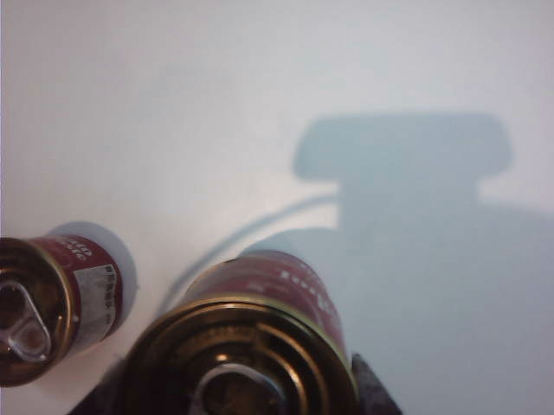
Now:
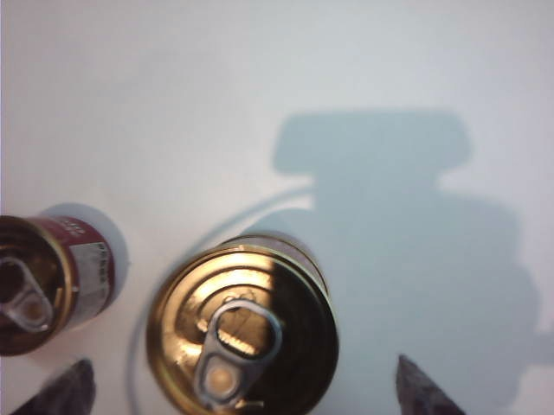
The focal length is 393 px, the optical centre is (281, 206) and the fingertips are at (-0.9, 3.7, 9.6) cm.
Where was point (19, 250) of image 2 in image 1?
[21, 273]
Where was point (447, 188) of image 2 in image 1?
[483, 201]
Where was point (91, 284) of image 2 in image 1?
[94, 311]
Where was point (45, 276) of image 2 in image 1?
[47, 301]
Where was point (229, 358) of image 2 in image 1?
out of view
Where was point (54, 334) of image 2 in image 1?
[53, 363]
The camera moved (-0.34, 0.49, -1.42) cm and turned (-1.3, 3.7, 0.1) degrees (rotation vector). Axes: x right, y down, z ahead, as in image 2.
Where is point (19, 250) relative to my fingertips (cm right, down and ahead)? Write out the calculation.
Match in image 1: (21, 273)
Lens distortion: small
Corrected for the turn = (21, 273) rotated by (1.3, -3.7, -0.1) degrees = (-16, 267)
Parallax in x = -16 - 19 = -35 px
Pixels from centre = -16 - 281 = -297 px
Depth = (focal length * move right - pixels from centre * move ahead) / parallax = (393 * (-0.34) - (-297) * (-1.42)) / (-35) = (-133.62 - 421.74) / (-35) = -555.36 / (-35) = 15.9 cm
Right of the camera = (x - centre x) * depth / focal length = (19 - 281) * 15.9 / 393 = -10.6 cm
Down from the camera = (y - centre y) * depth / focal length = (250 - 206) * 15.9 / 393 = 1.8 cm
From the fingertips = (right, down, depth) - fingertips = (-10.6, 1.8, 15.9) - (-0.9, 3.7, 9.6) = (-9.7, -1.9, 6.3) cm
Would the fingertips close on that exact spot? no
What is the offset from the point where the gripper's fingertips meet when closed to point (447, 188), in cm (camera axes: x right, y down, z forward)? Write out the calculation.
Match in image 1: (483, 201)
Lens distortion: small
Corrected for the turn = (483, 201) rotated by (1.3, -3.7, -0.1) degrees = (452, 192)
Parallax in x = 452 - 447 = 5 px, too small to triangulate
Estimated depth ≈ 17.6 cm
Right of the camera = (x - centre x) * depth / focal length = (447 - 281) * 17.6 / 393 = 7.4 cm
Down from the camera = (y - centre y) * depth / focal length = (188 - 206) * 17.6 / 393 = -0.8 cm
From the fingertips = (right, down, depth) - fingertips = (7.4, -0.8, 17.6) - (-0.9, 3.7, 9.6) = (8.3, -4.5, 8.0) cm
Would the fingertips close on that exact spot? no
